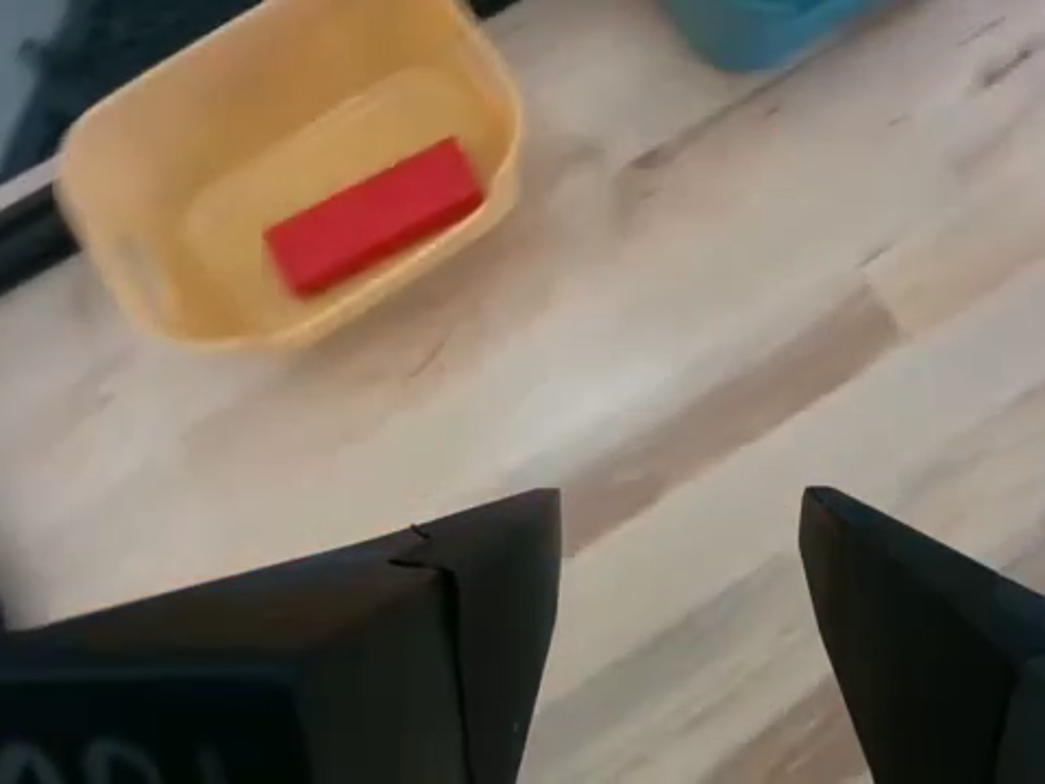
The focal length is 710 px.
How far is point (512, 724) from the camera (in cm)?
7.7
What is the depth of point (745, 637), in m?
0.283
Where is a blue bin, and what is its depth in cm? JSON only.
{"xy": [763, 40], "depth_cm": 28.6}
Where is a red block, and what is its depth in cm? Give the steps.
Position in the image: (414, 199)
Opposite edges: (279, 266), (472, 170)
Apparent size = √((472 - 279)² + (266 - 170)²) = 216 px
Actual size ≈ 8.9 cm
Distance from the camera = focal length · actual size / apparent size = 710 · 8.9 / 216 = 29.3 cm
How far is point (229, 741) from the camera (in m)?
0.036
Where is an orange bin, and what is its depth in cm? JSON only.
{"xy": [327, 86], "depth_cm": 29.8}
